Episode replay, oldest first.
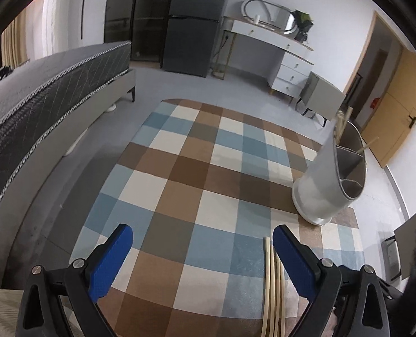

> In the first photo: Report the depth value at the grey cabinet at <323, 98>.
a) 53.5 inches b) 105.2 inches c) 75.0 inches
a
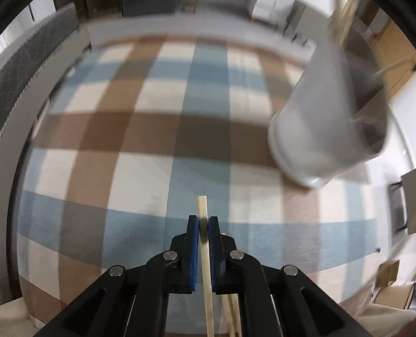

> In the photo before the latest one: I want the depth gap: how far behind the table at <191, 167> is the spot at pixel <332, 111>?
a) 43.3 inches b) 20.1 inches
a
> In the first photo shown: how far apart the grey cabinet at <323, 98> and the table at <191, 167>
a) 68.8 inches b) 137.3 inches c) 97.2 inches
a
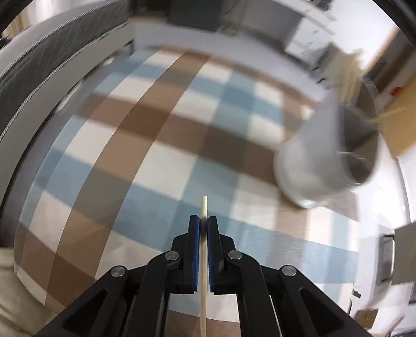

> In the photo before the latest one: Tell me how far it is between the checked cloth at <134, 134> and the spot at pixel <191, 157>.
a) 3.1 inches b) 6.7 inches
a
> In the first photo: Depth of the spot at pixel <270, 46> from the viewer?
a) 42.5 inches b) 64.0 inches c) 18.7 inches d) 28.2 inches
b
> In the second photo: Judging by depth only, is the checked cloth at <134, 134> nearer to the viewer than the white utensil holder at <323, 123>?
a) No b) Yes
a
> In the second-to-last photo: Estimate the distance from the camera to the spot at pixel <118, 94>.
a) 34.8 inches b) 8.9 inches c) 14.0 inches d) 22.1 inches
b
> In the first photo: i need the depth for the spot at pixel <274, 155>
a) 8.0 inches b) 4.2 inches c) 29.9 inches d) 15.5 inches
d
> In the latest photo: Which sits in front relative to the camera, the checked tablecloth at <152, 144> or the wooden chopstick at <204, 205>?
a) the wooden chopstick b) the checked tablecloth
a
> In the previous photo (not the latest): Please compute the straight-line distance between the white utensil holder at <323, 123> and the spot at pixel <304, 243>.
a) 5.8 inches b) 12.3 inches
a
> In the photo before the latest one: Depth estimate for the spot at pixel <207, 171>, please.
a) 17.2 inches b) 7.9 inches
b
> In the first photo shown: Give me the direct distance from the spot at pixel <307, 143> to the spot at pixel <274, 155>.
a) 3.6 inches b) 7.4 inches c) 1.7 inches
b
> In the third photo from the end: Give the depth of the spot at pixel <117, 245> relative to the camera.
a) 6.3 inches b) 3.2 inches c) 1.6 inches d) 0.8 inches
b
